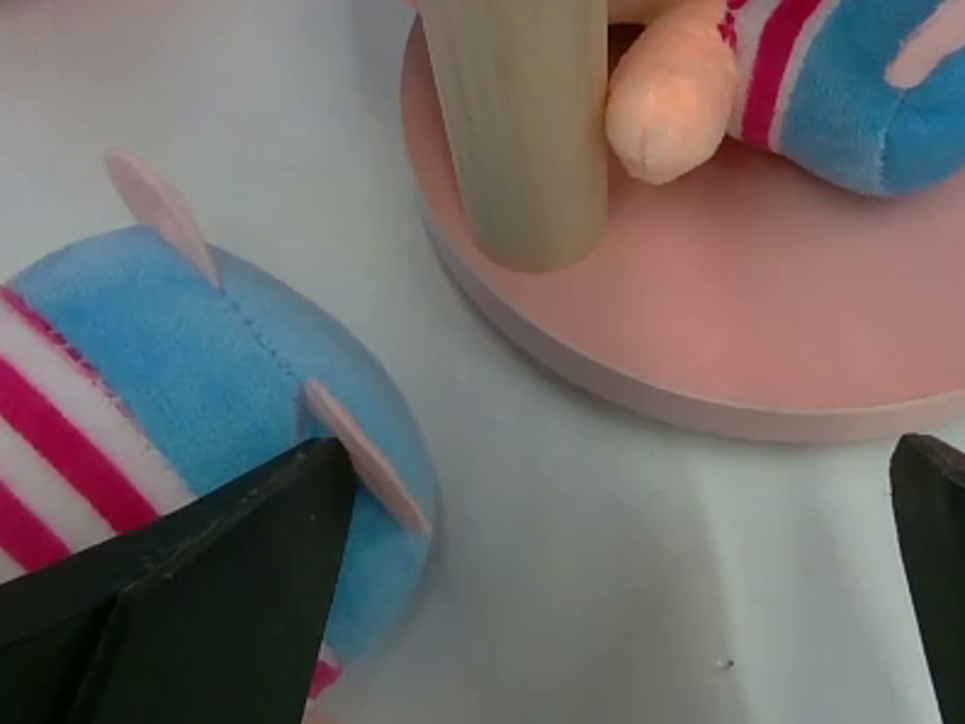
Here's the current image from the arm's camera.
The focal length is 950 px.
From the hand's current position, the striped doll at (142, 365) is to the left.
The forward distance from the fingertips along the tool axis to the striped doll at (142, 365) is 0.3 inches.
